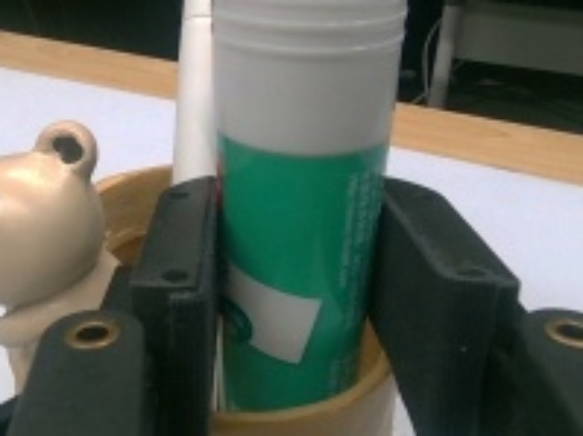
What depth would a depth sensor at the camera report for the point at (92, 118)? I need it in mm. Tell me briefly. Roughly 341mm.
Can you tell if the point at (68, 335) is more than 140mm away from the camera? No.
At what distance from the camera does the point at (473, 311) appear? I need it in mm. Tell me briefly. 73mm, roughly.
What distance separates the point at (543, 98) from the camera? I need it in mm. Tell me briefly. Roughly 2025mm.
I need to know: is the point at (145, 358) over 30mm from the camera? Yes.
